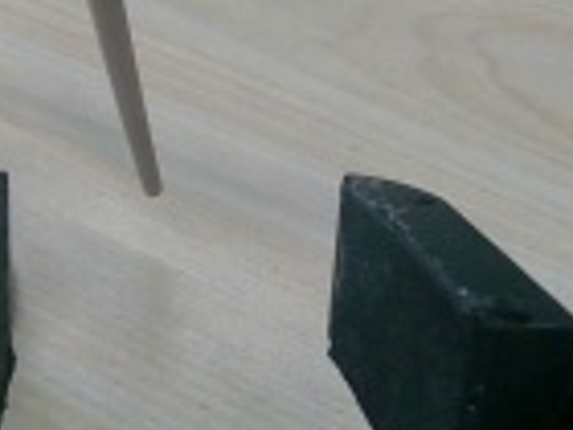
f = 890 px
Query: Say how far the surface at (386,88) is from the surface at (374,260).
Result: Approximately 118 mm.
Query: Would the surface at (227,411) be farther from the viewpoint than the surface at (386,88)?
Result: Nope
Query: Camera distance of the surface at (374,260)?
Result: Approximately 95 mm.
